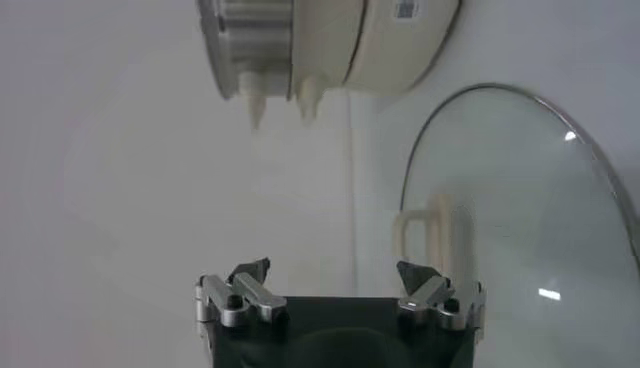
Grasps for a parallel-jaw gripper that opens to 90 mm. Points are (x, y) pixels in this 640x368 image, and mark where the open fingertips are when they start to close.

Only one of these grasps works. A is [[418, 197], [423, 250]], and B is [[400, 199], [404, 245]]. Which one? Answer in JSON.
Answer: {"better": "A", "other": "finger_hits_object"}

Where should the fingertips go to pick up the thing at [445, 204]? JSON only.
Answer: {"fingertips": [[421, 206], [469, 272]]}

